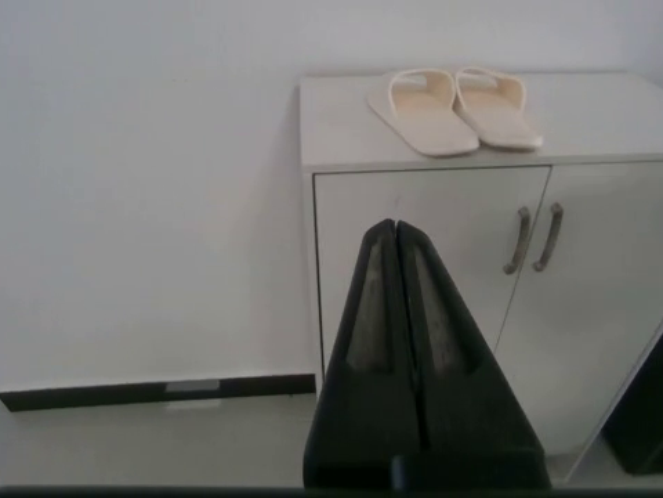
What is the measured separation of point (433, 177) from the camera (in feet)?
1.180

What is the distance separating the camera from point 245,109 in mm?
519

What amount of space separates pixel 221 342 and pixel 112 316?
0.532ft

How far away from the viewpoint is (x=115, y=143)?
528mm

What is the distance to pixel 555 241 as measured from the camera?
399 millimetres

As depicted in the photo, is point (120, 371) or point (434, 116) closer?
point (434, 116)

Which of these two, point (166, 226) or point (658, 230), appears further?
point (166, 226)

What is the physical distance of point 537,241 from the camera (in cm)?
40.2

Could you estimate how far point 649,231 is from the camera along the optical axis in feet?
1.343

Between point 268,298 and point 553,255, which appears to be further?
point 268,298

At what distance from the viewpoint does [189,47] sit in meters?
0.478

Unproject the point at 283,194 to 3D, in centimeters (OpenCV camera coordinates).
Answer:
(-6.0, -7.0, 58.7)

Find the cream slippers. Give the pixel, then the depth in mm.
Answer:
(457, 108), 404 mm

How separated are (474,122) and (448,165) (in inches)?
2.19

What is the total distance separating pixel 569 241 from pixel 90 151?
0.522 m

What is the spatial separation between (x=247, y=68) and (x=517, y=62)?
1.025 ft

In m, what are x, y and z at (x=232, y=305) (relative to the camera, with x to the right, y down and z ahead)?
(-0.146, 0.084, 0.685)

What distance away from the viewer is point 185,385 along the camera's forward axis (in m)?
0.757
